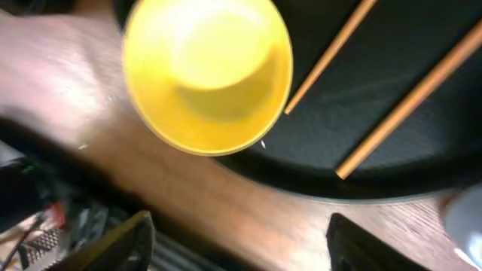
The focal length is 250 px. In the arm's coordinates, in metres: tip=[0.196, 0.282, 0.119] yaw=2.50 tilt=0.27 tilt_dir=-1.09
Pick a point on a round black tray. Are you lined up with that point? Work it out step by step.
Round black tray: at (424, 161)
Where the gripper would land: (275, 131)
Gap right in the picture: about 0.119 m
Gap up in the picture: about -0.015 m
Picture right, in the arm's axes = (cos(yaw), sin(yaw)) = (cos(2.50), sin(2.50)) = (-0.801, 0.598)
Picture up, in the arm's axes = (-sin(yaw), cos(yaw)) = (-0.598, -0.801)
Move = gap right * picture right + gap up * picture up = 0.119 * (-0.801, 0.598) + (-0.015) * (-0.598, -0.801) = (-0.086, 0.083) m
Goal = tip + move = (0.196, 0.282) + (-0.086, 0.083) = (0.110, 0.365) m
Distance to move = sqrt((-0.086)^2 + 0.083^2) = 0.120 m
Lined up (within 0.02 m)? 0.120 >= 0.02, so no
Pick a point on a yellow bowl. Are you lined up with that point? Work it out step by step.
Yellow bowl: at (208, 55)
Where the gripper would land: (275, 131)
Gap right in the picture: about -0.057 m
Gap up in the picture: about 0.063 m
Picture right, in the arm's axes = (cos(yaw), sin(yaw)) = (cos(2.50), sin(2.50)) = (-0.801, 0.598)
Picture up, in the arm's axes = (-sin(yaw), cos(yaw)) = (-0.598, -0.801)
Move = gap right * picture right + gap up * picture up = -0.057 * (-0.801, 0.598) + 0.063 * (-0.598, -0.801) = (0.008, -0.085) m
Goal = tip + move = (0.196, 0.282) + (0.008, -0.085) = (0.204, 0.197) m
Distance to move = sqrt(0.008^2 + (-0.085)^2) = 0.085 m
Lined up (within 0.02 m)? 0.085 >= 0.02, so no
